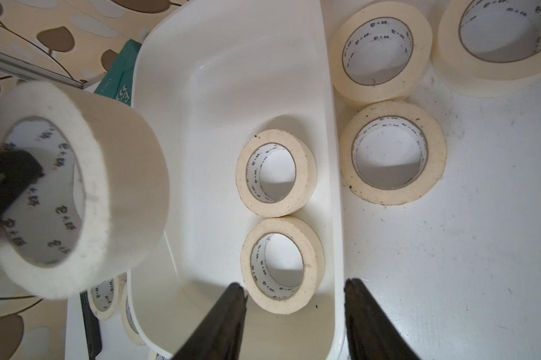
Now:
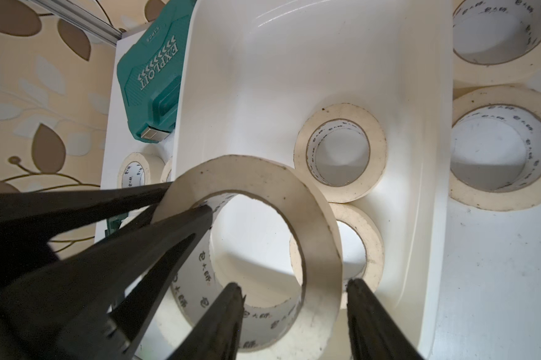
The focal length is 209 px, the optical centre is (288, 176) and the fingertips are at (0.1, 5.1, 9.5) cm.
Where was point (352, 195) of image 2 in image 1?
[286, 208]
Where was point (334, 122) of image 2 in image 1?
[266, 146]
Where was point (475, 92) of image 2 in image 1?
[368, 108]
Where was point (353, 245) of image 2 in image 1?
[293, 253]
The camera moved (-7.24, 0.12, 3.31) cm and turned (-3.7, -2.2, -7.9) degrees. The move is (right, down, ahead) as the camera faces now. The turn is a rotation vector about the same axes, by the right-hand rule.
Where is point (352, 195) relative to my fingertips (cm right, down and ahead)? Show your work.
In image 1: (286, 208)
Lens distortion: small
Without the rotation = (286, 208) rotated by (3.7, 2.2, 7.9) degrees = (291, 194)
Disparity in x = 291 - 352 = -61 px
Pixels from centre = 291 - 288 = 3 px
Depth = (focal length * move right - pixels from centre * move ahead) / disparity = (209 * (-7.24) - 3 * 3.31) / (-61) = (-1513.16 - 9.93) / (-61) = -1523.09 / (-61) = 25.0 cm
Right of the camera ≈ 7.6 cm
Down from the camera ≈ 2.1 cm
Offset = (right, down, depth) - fingertips = (7.6, 2.1, 25.0) - (0.1, 5.1, 9.5) = (7.5, -3.0, 15.5) cm
If I closed now, would that point be between the fingertips? no
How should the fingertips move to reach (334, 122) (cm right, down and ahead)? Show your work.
In image 1: (266, 146)
Lens distortion: small
Without the rotation = (266, 146) rotated by (3.7, 2.2, 7.9) degrees = (279, 130)
Disparity in x = 279 - 334 = -55 px
Pixels from centre = 279 - 288 = -9 px
Depth = (focal length * move right - pixels from centre * move ahead) / disparity = (209 * (-7.24) - (-9) * 3.31) / (-55) = (-1513.16 - (-29.79)) / (-55) = -1483.37 / (-55) = 27.0 cm
Right of the camera ≈ 6.0 cm
Down from the camera ≈ -6.6 cm
Offset = (right, down, depth) - fingertips = (6.0, -6.6, 27.0) - (0.1, 5.1, 9.5) = (5.9, -11.7, 17.5) cm
If I closed now, would that point be between the fingertips? no
